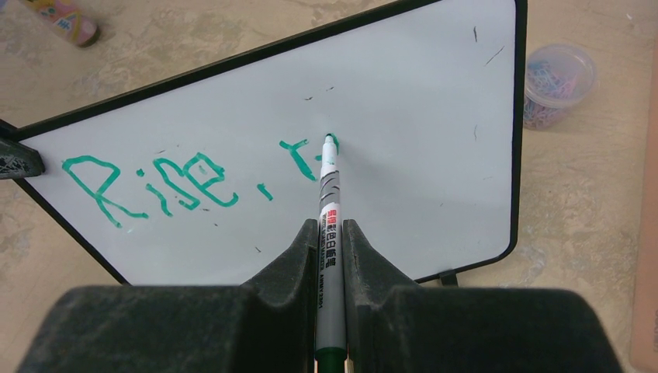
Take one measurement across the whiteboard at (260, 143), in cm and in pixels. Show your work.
Physical span ≈ 27.5 cm
Edge pixels: (38, 150), (518, 137)
Span in pixels = √((518 − 38)² + (150 − 137)²) = 480 px
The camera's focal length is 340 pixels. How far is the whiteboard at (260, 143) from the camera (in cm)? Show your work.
Depth = focal length × physical span ÷ span in pixels = 340 × 27.5 ÷ 480 = 19.5 cm
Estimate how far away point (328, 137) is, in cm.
19.2
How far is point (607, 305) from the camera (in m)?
0.281
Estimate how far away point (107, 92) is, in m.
0.422
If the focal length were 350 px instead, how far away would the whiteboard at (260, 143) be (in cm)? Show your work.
Depth = focal length × physical span ÷ span in pixels = 350 × 27.5 ÷ 480 = 20.1 cm
